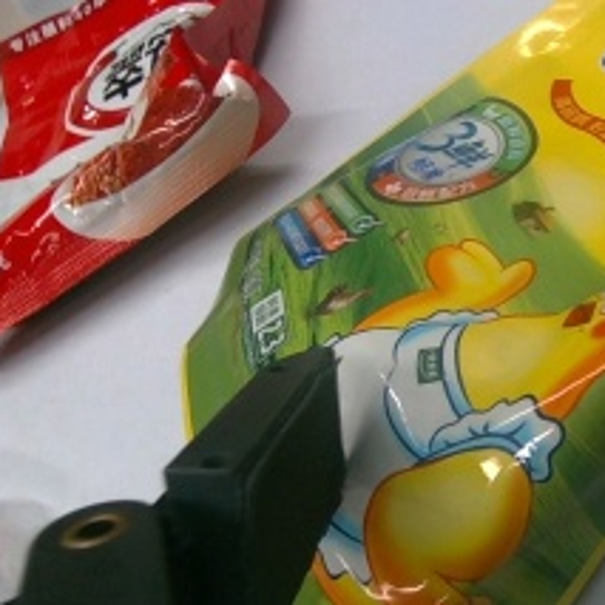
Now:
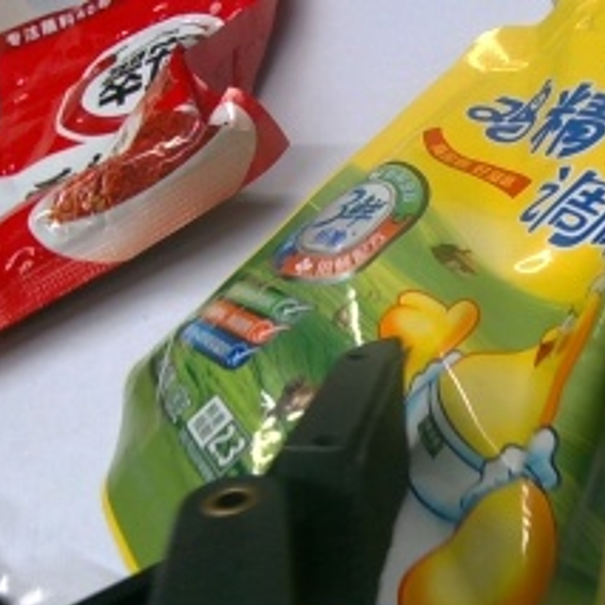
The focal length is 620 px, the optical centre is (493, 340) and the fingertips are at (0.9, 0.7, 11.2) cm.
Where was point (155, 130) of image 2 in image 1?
[162, 107]
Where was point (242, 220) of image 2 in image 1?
[255, 190]
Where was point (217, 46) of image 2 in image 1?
[213, 27]
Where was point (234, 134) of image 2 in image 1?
[237, 105]
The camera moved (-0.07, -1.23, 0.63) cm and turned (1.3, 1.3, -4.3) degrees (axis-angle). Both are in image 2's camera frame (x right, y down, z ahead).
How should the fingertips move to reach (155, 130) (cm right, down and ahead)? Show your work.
Match in image 1: (162, 107)
Lens distortion: small
With the camera's turn undone = (162, 107) rotated by (-1.3, -1.3, 4.3) degrees = (165, 96)
Shift in y = 96 - 130 = -34 px
Pixels from centre = 96 - 340 = -244 px
Depth = (focal length * move down - pixels from centre * move ahead) / shift = (620 * (-1.23) - (-244) * 0.63) / (-34) = (-762.6 - (-153.72)) / (-34) = -608.88 / (-34) = 17.9 cm
Right of the camera = (x - centre x) * depth / focal length = (155 - 493) * 17.9 / 620 = -9.8 cm
Down from the camera = (y - centre y) * depth / focal length = (130 - 340) * 17.9 / 620 = -6.1 cm
From the fingertips = (right, down, depth) - fingertips = (-9.8, -6.1, 17.9) - (0.9, 0.7, 11.2) = (-10.7, -6.8, 6.7) cm
Would closing now pinch that exact spot? no
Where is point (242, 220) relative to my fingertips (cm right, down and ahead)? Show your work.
Match in image 1: (255, 190)
Lens distortion: small
With the camera's turn undone = (255, 190) rotated by (-1.3, -1.3, 4.3) degrees = (252, 186)
Shift in y = 186 - 220 = -34 px
Pixels from centre = 186 - 340 = -154 px
Depth = (focal length * move down - pixels from centre * move ahead) / shift = (620 * (-1.23) - (-154) * 0.63) / (-34) = (-762.6 - (-97.02)) / (-34) = -665.58 / (-34) = 19.6 cm
Right of the camera = (x - centre x) * depth / focal length = (242 - 493) * 19.6 / 620 = -7.9 cm
Down from the camera = (y - centre y) * depth / focal length = (220 - 340) * 19.6 / 620 = -3.8 cm
From the fingertips = (right, down, depth) - fingertips = (-7.9, -3.8, 19.6) - (0.9, 0.7, 11.2) = (-8.8, -4.5, 8.4) cm
Would closing now pinch that exact spot? no
